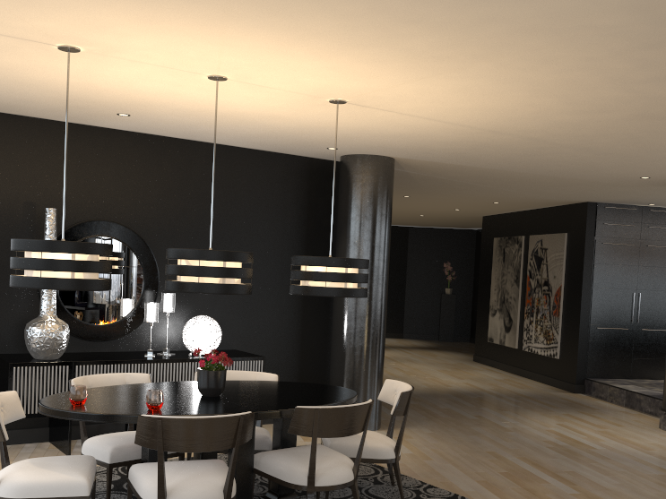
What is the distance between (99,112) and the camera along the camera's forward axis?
248 inches

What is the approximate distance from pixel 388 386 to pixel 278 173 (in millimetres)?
2978

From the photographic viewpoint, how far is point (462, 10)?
3.49 metres

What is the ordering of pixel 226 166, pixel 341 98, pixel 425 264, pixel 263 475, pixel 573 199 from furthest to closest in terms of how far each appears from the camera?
pixel 425 264 → pixel 573 199 → pixel 226 166 → pixel 341 98 → pixel 263 475

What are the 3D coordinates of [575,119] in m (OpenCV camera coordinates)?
(1.71, -0.91, 5.67)

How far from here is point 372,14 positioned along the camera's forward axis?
3613 millimetres

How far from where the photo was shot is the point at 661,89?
15.4 ft

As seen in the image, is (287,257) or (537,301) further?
(537,301)

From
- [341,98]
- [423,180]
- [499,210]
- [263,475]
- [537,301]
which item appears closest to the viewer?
[263,475]

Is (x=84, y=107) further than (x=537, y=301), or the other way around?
(x=537, y=301)

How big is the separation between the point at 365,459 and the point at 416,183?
537 cm

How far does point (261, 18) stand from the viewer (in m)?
3.74

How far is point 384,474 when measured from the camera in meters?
6.09

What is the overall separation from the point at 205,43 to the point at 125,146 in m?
3.12

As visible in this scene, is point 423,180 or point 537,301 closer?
point 423,180

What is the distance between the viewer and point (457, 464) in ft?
21.6

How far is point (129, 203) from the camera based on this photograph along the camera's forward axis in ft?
23.3

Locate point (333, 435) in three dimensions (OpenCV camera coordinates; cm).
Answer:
(0, 109, 456)

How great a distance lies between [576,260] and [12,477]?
9068 mm

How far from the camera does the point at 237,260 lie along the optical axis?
4732 mm

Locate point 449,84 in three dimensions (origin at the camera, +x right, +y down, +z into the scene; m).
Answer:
(0.70, -0.98, 4.83)

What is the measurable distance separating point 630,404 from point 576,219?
2838mm

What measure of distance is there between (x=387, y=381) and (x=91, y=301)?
2.78 metres
